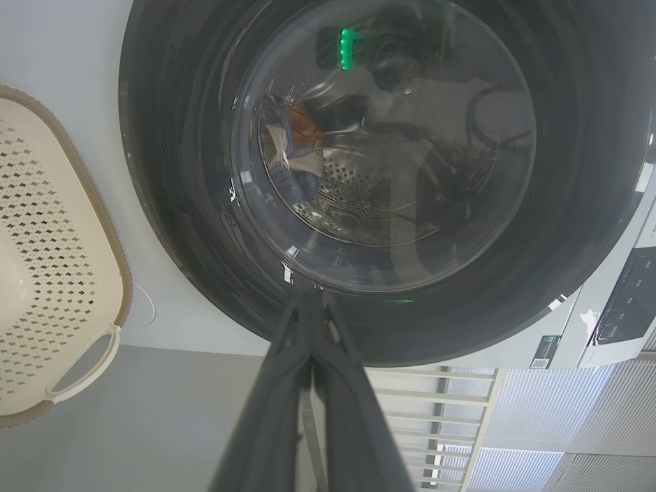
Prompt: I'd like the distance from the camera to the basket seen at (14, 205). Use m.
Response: 0.386 m.

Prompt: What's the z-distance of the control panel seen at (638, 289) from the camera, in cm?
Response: 36.9 cm.

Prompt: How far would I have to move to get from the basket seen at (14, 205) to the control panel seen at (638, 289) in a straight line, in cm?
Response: 72.1 cm.

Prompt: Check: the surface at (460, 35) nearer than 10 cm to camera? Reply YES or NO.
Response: NO.

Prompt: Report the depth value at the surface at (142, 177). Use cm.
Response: 32.4 cm.

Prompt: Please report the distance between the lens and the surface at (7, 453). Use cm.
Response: 39.9 cm.

